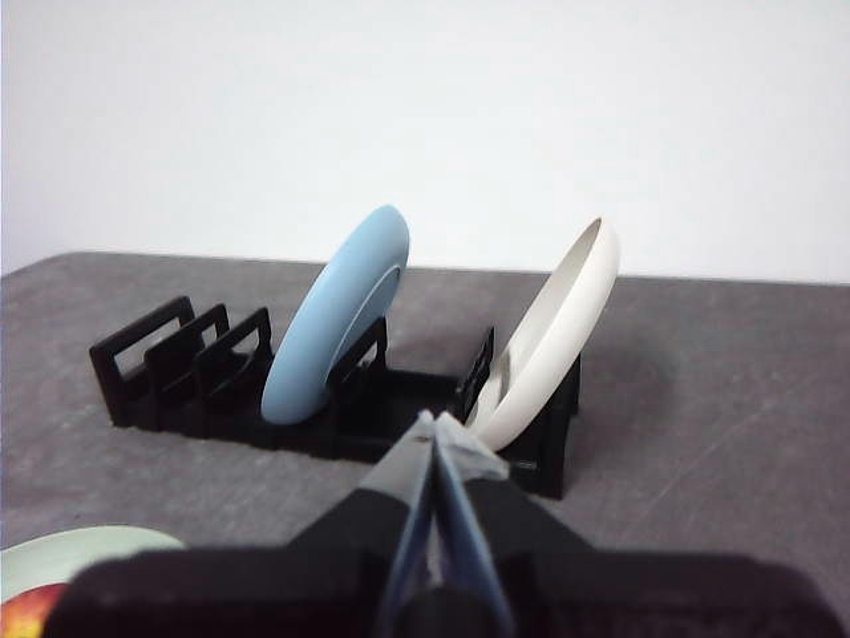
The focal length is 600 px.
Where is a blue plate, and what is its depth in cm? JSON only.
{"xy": [334, 319], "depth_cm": 40.4}
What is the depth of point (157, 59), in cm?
84.7
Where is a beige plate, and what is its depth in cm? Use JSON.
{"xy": [558, 332], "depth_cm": 35.3}
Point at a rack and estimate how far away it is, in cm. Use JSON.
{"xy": [173, 366], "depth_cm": 53.8}
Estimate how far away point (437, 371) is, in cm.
60.0
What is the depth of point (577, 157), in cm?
74.6
